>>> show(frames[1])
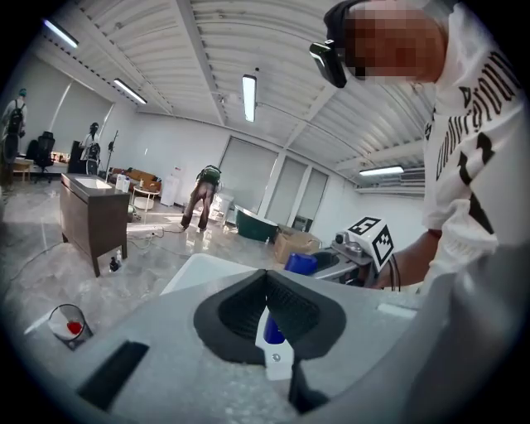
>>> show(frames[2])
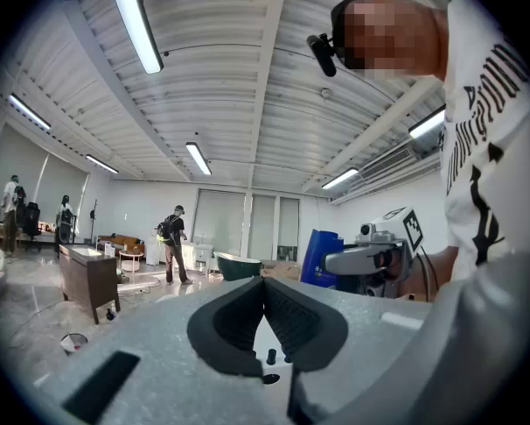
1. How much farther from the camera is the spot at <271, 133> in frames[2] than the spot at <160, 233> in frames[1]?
0.36 m
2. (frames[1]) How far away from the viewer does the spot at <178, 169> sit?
3.08 m
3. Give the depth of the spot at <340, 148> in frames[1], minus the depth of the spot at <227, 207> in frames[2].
-1.51 m
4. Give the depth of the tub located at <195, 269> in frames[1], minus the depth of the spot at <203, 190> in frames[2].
-3.48 m
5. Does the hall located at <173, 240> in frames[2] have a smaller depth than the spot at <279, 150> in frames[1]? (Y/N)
Y
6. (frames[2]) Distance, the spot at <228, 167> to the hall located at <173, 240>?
2.24 m
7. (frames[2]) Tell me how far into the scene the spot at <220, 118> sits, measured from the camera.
1.77 m
